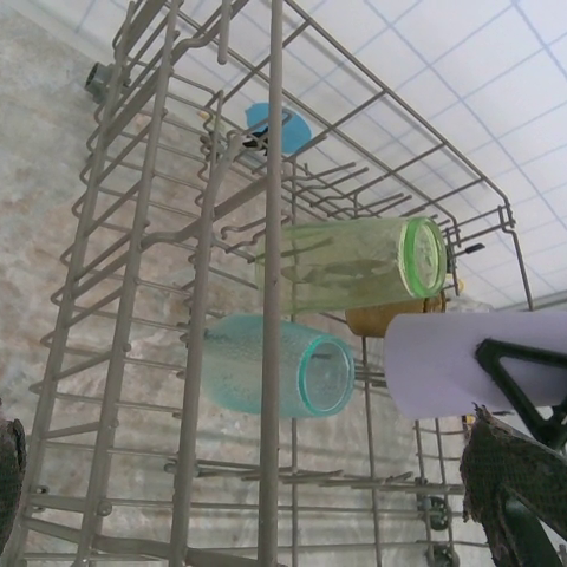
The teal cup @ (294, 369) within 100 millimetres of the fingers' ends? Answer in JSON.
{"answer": false}

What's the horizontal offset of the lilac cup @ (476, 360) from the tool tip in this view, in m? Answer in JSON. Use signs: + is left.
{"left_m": -0.167}

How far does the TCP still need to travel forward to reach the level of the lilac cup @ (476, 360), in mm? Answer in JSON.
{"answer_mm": 196}

